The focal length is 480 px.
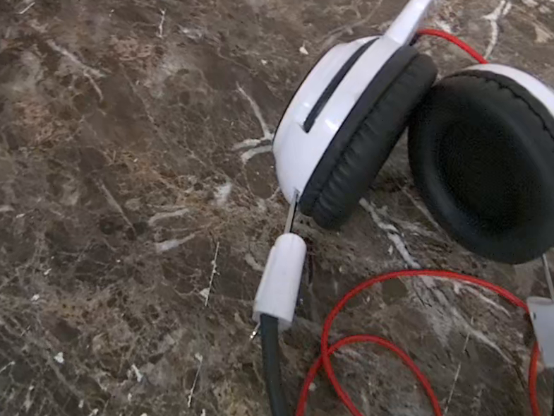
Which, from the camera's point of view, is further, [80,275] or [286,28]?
[286,28]

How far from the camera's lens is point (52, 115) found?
298 millimetres

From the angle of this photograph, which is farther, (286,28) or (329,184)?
(286,28)

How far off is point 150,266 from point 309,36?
0.193m

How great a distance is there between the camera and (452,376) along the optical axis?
264mm

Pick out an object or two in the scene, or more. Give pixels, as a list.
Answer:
- white headset [428, 138]

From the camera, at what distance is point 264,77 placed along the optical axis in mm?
327

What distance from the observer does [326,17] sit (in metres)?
0.355

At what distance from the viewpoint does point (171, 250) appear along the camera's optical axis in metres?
0.274

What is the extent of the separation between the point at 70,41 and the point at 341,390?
10.71 inches

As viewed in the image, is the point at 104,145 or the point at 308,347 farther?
the point at 104,145

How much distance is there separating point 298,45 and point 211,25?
6.5 cm

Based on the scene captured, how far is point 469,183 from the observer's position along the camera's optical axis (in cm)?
25.7

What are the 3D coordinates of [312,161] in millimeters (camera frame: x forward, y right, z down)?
(219, 17, -21)

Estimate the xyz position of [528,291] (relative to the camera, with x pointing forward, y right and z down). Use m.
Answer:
(0.288, 0.151, 0.046)

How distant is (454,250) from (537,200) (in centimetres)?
7.8

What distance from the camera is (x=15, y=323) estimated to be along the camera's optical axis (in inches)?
9.84

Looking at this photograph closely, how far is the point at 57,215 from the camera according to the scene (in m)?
0.274
